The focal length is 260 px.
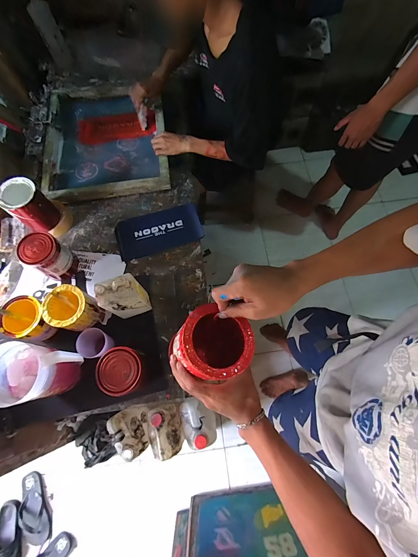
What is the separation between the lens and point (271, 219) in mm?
1661

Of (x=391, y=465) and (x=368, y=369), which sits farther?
(x=368, y=369)

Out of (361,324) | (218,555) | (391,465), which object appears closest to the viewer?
(391,465)

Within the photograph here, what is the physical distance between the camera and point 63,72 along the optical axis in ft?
3.972

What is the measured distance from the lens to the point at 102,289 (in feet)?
2.009

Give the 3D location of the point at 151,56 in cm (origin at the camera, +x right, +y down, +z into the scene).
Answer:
(-25.9, -99.6, 116.1)

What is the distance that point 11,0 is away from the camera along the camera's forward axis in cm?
108.0

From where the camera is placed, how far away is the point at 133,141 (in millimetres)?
1054

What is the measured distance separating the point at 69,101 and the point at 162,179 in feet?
2.015

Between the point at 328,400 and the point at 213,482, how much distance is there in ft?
3.492

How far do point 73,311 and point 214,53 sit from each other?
90.1 centimetres

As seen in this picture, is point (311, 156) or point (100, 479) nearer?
point (100, 479)

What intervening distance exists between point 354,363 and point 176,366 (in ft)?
1.121

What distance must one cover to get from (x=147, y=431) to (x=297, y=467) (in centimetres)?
86.2

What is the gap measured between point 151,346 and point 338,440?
1.704 feet

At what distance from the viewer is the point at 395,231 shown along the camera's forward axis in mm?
340

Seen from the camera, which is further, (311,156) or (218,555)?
(311,156)

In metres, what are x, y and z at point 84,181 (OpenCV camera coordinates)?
(-0.473, -0.368, 0.982)

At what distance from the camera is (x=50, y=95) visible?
1073mm

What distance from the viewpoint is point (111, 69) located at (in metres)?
1.207

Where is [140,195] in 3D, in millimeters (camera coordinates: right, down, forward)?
(-256, -311, 967)

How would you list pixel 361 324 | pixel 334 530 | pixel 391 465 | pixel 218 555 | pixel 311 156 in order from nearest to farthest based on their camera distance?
pixel 391 465 → pixel 334 530 → pixel 361 324 → pixel 218 555 → pixel 311 156

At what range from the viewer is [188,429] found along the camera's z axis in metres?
1.007
